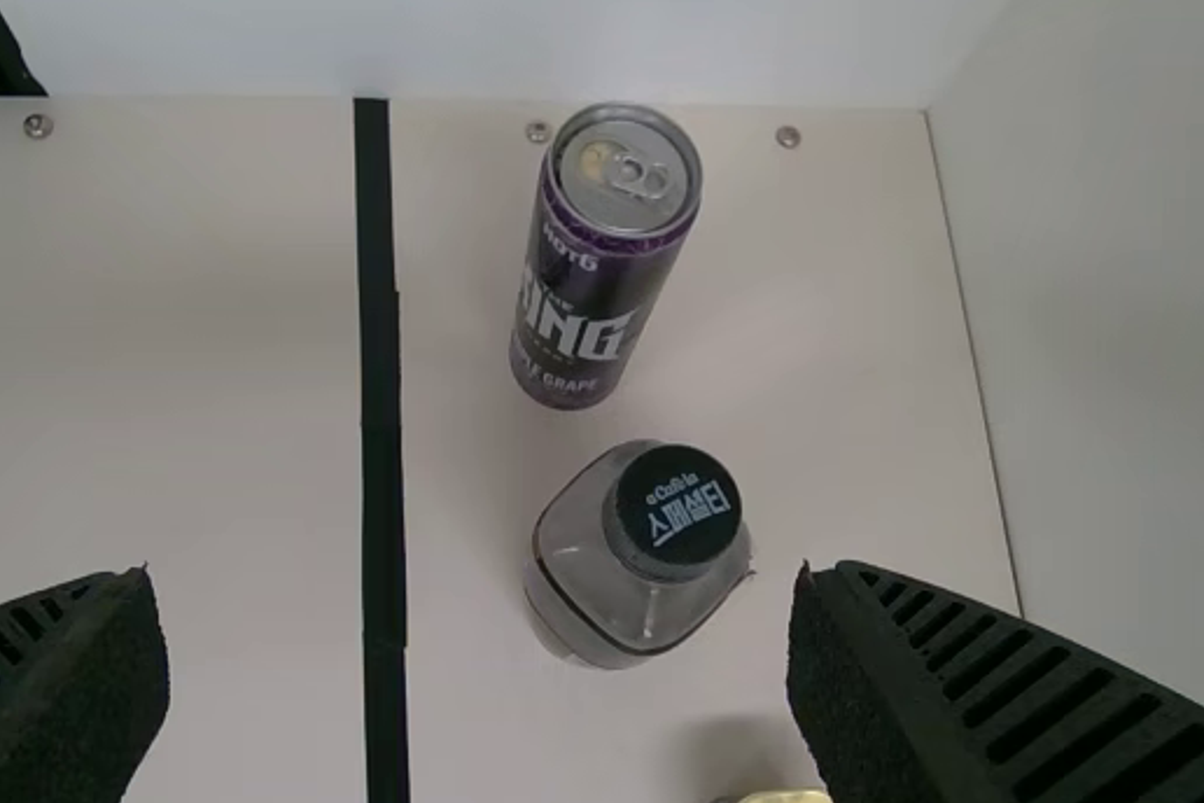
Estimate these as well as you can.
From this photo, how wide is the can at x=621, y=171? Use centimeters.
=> Roughly 5.4 cm
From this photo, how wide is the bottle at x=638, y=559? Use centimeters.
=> Roughly 6.3 cm
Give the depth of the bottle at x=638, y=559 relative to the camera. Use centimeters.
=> Roughly 27.2 cm
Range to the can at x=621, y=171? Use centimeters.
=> Roughly 31.5 cm
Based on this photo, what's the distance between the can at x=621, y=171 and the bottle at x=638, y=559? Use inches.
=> Roughly 5.5 in
